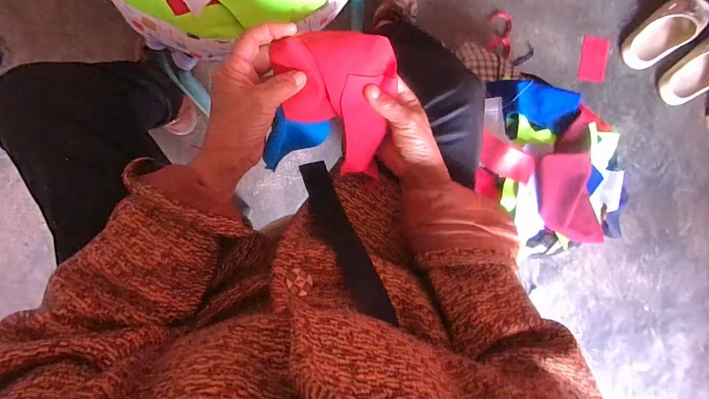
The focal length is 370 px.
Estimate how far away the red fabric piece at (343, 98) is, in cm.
37.2
